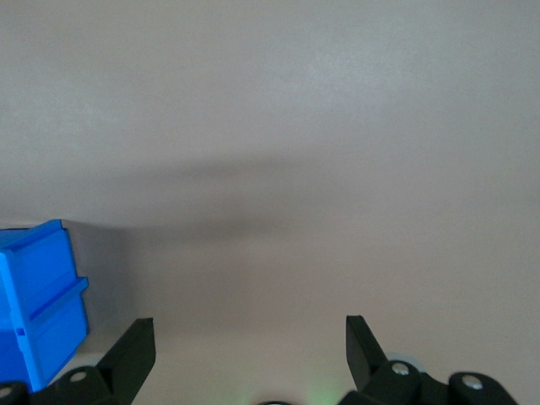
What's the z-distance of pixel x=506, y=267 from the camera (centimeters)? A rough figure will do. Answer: About 55 centimeters
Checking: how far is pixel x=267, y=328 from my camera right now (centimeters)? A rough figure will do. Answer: About 62 centimeters
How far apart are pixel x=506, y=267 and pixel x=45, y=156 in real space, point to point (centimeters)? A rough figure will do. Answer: About 81 centimeters
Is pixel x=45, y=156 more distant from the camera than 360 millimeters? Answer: Yes
